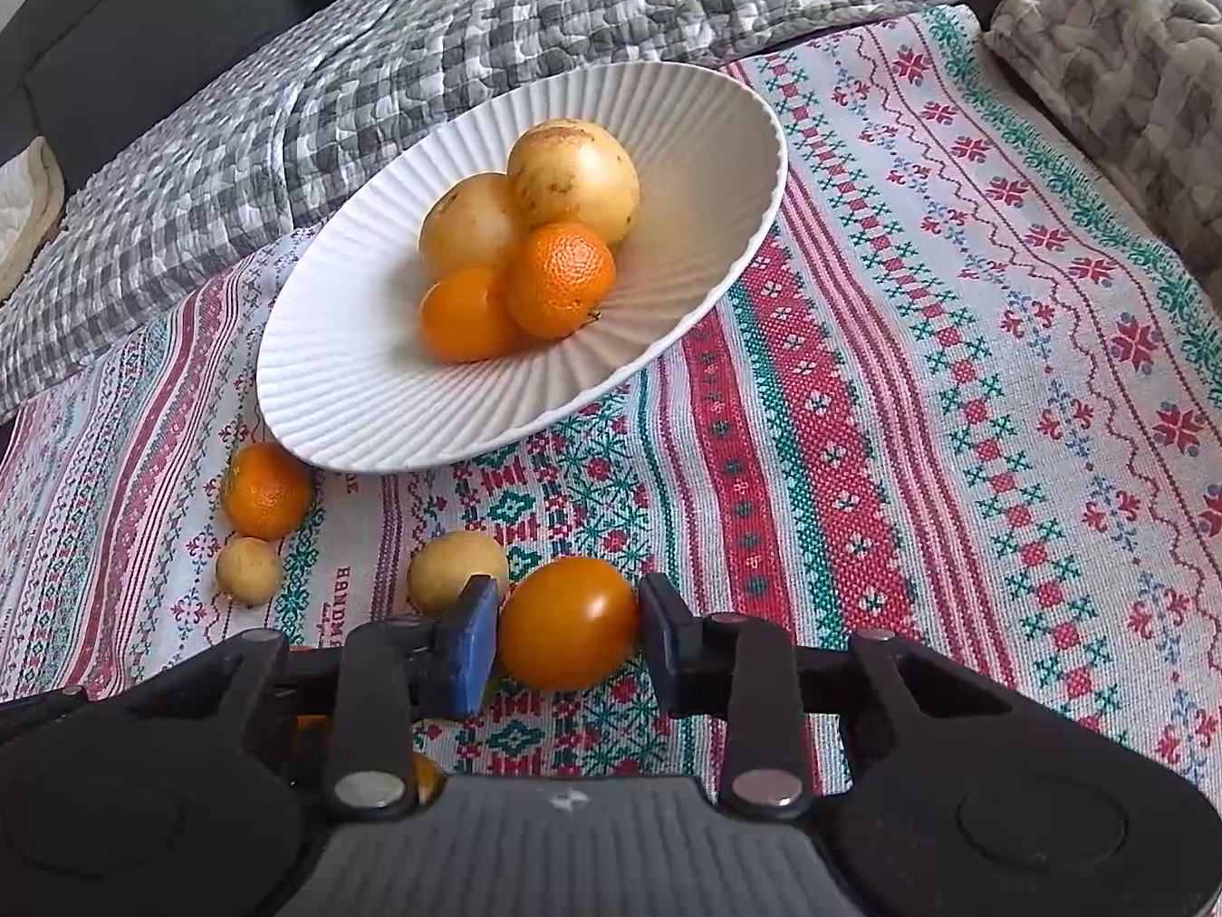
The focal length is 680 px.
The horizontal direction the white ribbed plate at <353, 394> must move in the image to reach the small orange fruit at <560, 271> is right.
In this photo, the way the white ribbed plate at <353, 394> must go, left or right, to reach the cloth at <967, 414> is right.
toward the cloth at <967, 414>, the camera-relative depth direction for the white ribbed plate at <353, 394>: closer
